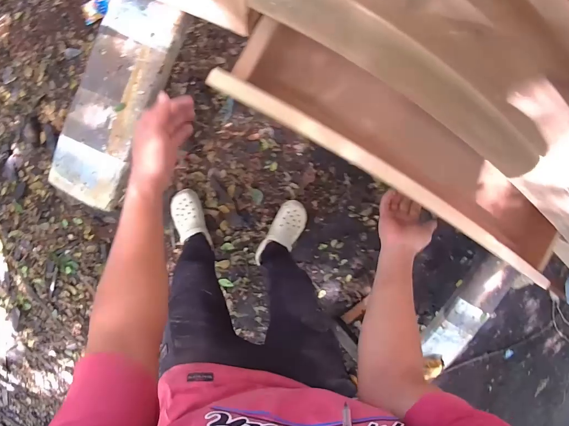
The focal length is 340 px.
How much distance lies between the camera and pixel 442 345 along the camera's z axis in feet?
3.360

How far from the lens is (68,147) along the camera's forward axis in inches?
28.75

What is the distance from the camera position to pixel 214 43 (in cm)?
100.1

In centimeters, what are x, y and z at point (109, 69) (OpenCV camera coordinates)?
(-41.9, -34.9, 68.7)

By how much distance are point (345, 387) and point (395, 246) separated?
28.4 cm

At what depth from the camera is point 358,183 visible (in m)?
1.269

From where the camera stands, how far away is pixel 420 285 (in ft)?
4.558

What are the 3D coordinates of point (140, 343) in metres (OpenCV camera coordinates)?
(-0.160, 0.160, 0.350)

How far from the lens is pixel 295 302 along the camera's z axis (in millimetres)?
737

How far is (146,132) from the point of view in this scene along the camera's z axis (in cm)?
42.5

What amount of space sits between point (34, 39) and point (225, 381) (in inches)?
52.81

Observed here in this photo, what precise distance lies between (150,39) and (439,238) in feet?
4.360

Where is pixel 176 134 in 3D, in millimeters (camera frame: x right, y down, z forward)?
(-175, -128, 522)

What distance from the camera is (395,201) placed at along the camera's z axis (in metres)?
0.642

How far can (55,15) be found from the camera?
35.24 inches

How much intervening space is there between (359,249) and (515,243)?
2.424ft

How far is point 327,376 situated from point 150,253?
15.55 inches

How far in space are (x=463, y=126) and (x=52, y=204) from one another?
1349mm
